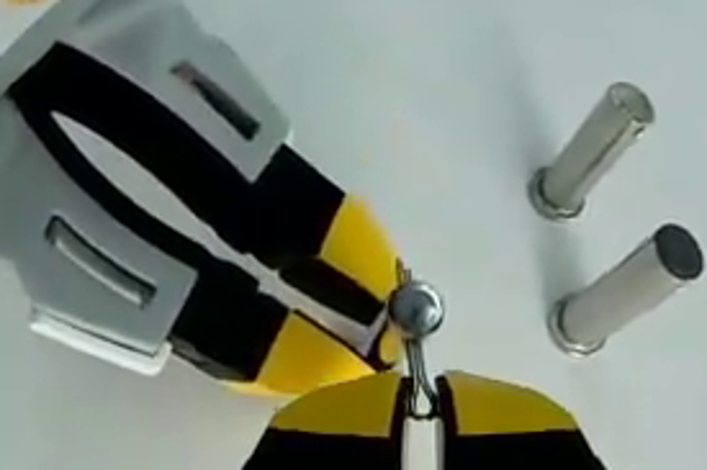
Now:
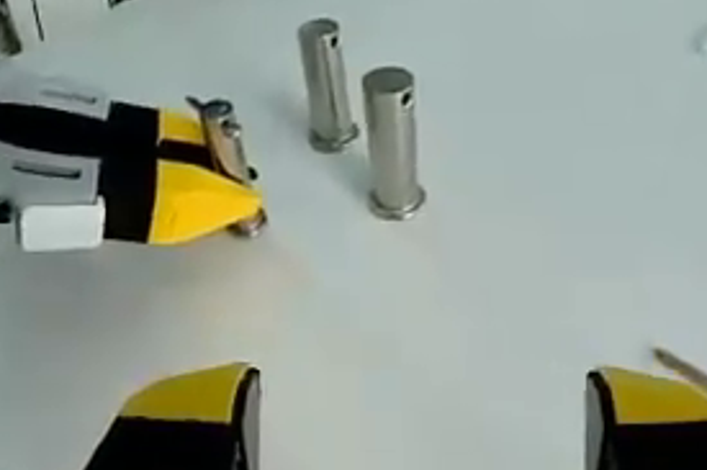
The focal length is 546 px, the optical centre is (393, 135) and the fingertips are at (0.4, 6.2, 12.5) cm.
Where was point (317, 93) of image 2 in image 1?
[577, 154]
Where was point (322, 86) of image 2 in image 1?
[589, 153]
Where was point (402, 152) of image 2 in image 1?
[628, 310]
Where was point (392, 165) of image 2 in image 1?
[608, 309]
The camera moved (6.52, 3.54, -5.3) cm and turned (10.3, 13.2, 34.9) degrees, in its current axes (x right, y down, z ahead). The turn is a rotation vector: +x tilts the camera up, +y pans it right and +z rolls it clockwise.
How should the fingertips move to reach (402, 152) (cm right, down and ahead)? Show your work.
Same point in image 1: (628, 310)
Lens distortion: too large to triangulate
Depth ~ 21.7 cm
Right of the camera = (x - centre x) * depth / focal length = (402 - 393) * 21.7 / 546 = 0.4 cm
Down from the camera = (y - centre y) * depth / focal length = (152 - 135) * 21.7 / 546 = 0.7 cm
From the fingertips = (right, down, depth) - fingertips = (0.4, 0.7, 21.7) - (0.4, 6.2, 12.5) = (0.0, -5.5, 9.2) cm
Would closing now pinch that exact spot? no
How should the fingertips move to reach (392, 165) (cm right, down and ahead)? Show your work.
Same point in image 1: (608, 309)
Lens distortion: too large to triangulate
Depth ~ 22.1 cm
Right of the camera = (x - centre x) * depth / focal length = (392 - 393) * 22.1 / 546 = 0.0 cm
Down from the camera = (y - centre y) * depth / focal length = (165 - 135) * 22.1 / 546 = 1.2 cm
From the fingertips = (right, down, depth) - fingertips = (0.0, 1.2, 22.1) - (0.4, 6.2, 12.5) = (-0.4, -5.0, 9.6) cm
Would closing now pinch that exact spot? no
